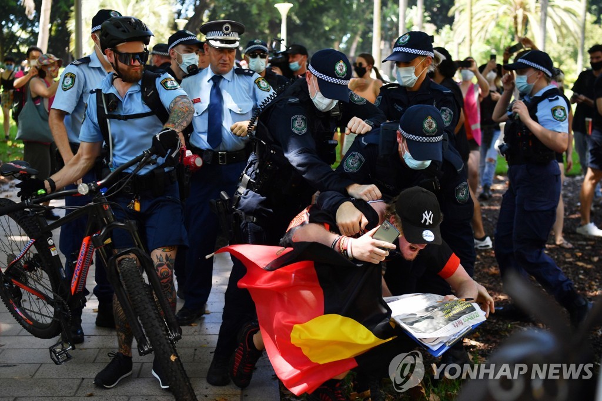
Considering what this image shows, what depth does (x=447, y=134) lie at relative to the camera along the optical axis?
176 inches

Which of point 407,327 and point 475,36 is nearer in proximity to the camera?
point 407,327

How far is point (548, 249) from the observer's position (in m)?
7.58

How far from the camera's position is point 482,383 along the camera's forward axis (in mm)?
2797

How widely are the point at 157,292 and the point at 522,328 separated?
3010mm

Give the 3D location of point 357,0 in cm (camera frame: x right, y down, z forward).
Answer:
(502, -1767, 5984)

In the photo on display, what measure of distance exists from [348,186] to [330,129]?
2.11 feet

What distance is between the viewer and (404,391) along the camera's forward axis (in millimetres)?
3869

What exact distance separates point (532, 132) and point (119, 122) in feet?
10.0

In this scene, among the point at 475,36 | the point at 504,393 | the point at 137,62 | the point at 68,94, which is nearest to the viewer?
the point at 504,393

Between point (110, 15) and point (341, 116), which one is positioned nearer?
point (341, 116)

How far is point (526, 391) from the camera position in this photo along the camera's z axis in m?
2.60

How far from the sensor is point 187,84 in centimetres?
530

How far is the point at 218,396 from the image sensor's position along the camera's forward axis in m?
3.84

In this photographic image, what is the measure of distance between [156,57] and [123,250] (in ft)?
16.4

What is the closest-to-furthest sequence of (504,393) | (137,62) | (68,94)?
(504,393) → (137,62) → (68,94)

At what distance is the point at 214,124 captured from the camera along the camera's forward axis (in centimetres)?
500

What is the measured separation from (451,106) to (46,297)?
121 inches

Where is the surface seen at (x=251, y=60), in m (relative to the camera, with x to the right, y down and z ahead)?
(-0.58, -1.63, 7.84)

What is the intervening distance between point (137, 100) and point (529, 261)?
3109 mm

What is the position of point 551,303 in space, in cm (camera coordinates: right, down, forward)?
(98, 40, 265)

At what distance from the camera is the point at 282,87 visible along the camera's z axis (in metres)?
4.16
